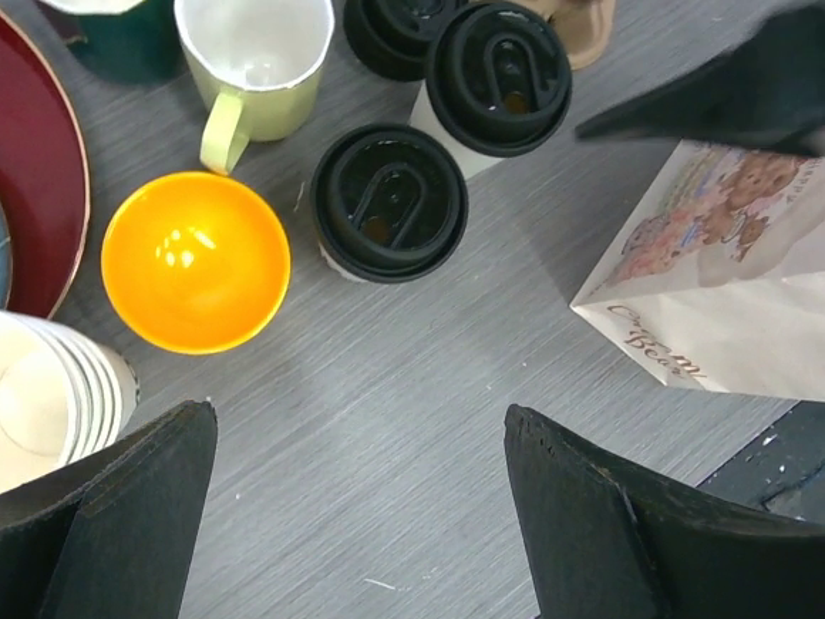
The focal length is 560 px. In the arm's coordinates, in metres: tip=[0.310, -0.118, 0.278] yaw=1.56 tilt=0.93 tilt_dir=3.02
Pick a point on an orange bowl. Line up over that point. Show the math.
Orange bowl: pixel (194, 255)
Spot straight below the gripper: (306, 386)
Offset right in the image ~ -0.077 m
Offset up in the image ~ 0.087 m
Image right, in the arm's axes = (cos(yaw), sin(yaw)) = (cos(1.56), sin(1.56)) = (0.011, 1.000)
Image up, in the arm's axes = (-sin(yaw), cos(yaw)) = (-1.000, 0.011)
Move = offset right * image right + offset up * image up = -0.077 * (0.011, 1.000) + 0.087 * (-1.000, 0.011) = (-0.088, -0.076) m
Goal = tip + move = (0.310, -0.118) + (-0.088, -0.076) = (0.222, -0.194) m
Length of the move = sqrt((-0.088)**2 + (-0.076)**2) = 0.116 m
Already lined up (within 0.02 m)? 0.116 >= 0.02, so no
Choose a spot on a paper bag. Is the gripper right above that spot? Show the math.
Paper bag: pixel (706, 288)
Spot straight below the gripper: (306, 386)
Offset right in the image ~ 0.212 m
Offset up in the image ~ 0.056 m
Image right, in the arm's axes = (cos(yaw), sin(yaw)) = (cos(1.56), sin(1.56)) = (0.011, 1.000)
Image up, in the arm's axes = (-sin(yaw), cos(yaw)) = (-1.000, 0.011)
Move = offset right * image right + offset up * image up = 0.212 * (0.011, 1.000) + 0.056 * (-1.000, 0.011) = (-0.054, 0.213) m
Goal = tip + move = (0.310, -0.118) + (-0.054, 0.213) = (0.256, 0.095) m
Length of the move = sqrt((-0.054)**2 + 0.213**2) = 0.220 m
Lined up (within 0.02 m)? 0.220 >= 0.02, so no
